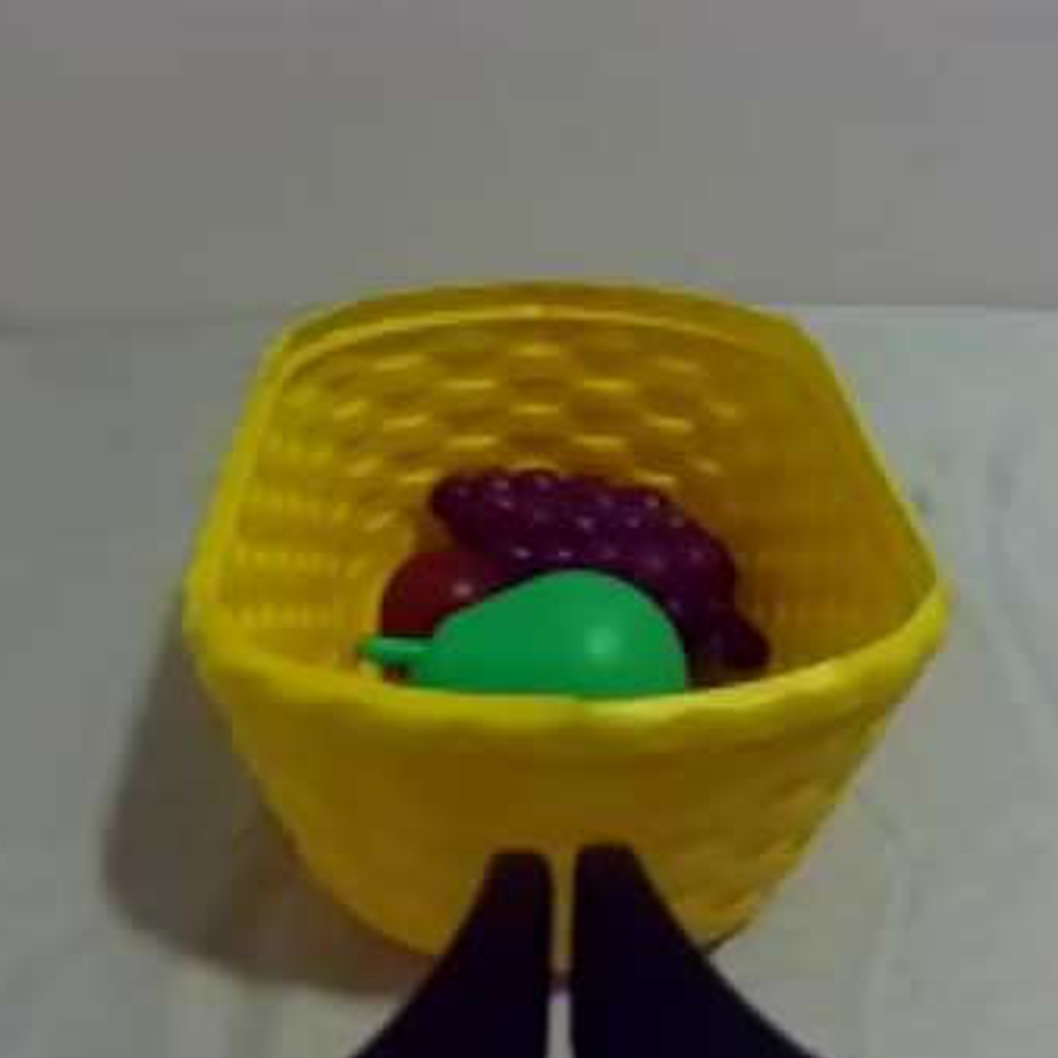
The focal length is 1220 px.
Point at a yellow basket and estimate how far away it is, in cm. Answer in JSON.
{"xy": [654, 387], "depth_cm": 43.4}
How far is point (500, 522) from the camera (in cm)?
41.8
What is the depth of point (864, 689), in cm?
25.8
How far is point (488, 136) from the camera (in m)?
0.614
